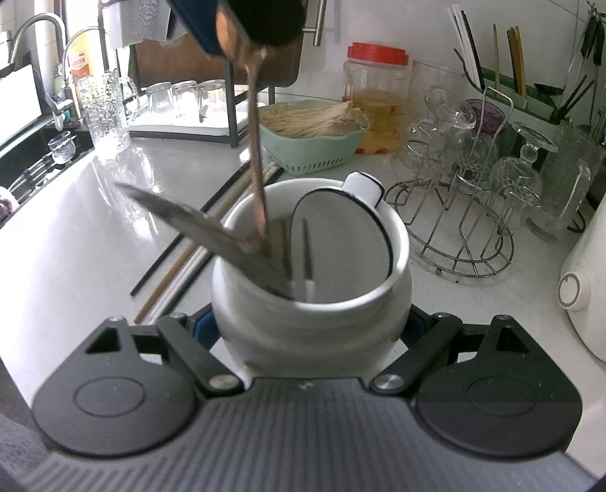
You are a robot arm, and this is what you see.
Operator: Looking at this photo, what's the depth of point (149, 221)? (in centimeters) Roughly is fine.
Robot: Approximately 28 centimeters
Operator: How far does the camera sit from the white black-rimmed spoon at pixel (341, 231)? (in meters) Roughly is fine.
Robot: Approximately 0.10 meters
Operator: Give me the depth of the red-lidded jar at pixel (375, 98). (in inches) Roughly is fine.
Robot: Approximately 14 inches
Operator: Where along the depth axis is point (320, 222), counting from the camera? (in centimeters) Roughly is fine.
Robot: Approximately 10 centimeters
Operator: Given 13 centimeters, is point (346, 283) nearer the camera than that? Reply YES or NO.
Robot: YES
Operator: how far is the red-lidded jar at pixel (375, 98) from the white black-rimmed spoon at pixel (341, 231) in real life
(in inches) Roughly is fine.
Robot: Approximately 13 inches
